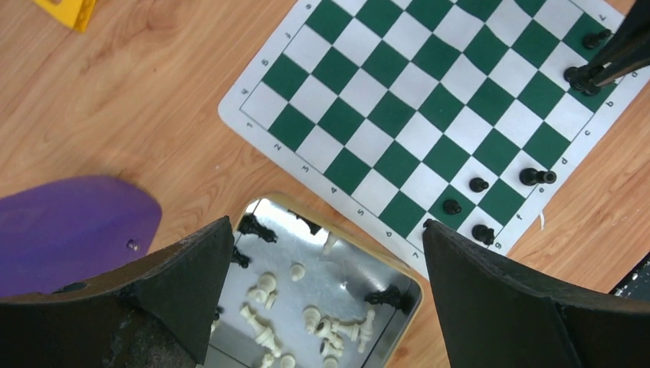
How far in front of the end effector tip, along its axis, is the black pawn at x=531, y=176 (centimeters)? Around 13.8 centimeters forward.
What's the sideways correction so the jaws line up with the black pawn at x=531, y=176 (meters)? Something like 0.204 meters to the right.
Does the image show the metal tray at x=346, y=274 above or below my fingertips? In the image, the metal tray at x=346, y=274 is below the fingertips.
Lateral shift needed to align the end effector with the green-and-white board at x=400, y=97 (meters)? It comes to 0.073 meters to the right.
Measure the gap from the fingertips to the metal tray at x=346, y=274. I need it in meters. Roughly 0.213 meters.
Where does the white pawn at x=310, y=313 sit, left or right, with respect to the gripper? left
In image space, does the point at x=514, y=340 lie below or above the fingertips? The point at x=514, y=340 appears below the fingertips in the 2D image.
